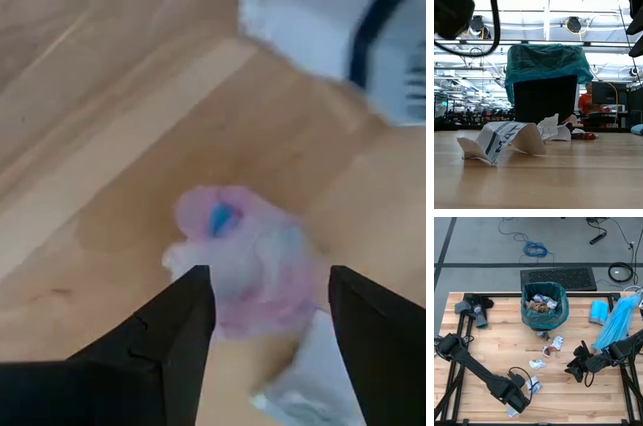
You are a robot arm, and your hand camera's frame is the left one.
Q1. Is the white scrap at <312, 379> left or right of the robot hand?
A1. right

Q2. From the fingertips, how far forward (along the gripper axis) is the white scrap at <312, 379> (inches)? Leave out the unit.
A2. 1.2

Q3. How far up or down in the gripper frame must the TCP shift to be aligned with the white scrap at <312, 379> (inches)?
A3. 2.5 down

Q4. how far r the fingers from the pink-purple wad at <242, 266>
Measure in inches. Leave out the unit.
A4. 0.6

